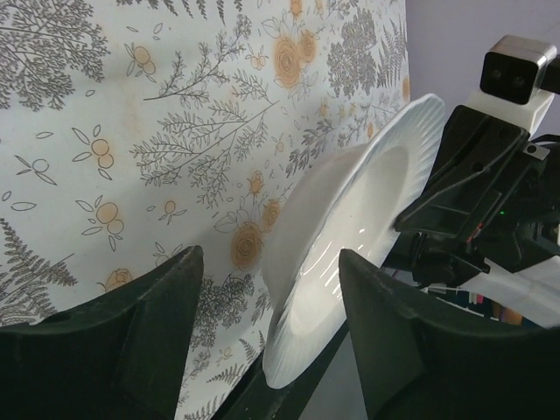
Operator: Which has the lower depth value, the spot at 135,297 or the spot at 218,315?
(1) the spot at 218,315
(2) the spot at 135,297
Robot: (2) the spot at 135,297
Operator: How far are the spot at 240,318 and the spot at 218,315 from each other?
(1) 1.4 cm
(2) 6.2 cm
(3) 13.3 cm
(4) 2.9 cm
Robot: (4) 2.9 cm
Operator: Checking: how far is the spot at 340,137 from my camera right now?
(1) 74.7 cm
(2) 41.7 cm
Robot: (2) 41.7 cm
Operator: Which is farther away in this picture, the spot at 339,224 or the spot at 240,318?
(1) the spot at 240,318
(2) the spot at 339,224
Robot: (1) the spot at 240,318
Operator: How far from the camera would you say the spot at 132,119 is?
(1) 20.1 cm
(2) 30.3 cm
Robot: (1) 20.1 cm
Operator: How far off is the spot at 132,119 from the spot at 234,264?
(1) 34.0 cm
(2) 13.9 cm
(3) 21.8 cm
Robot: (2) 13.9 cm
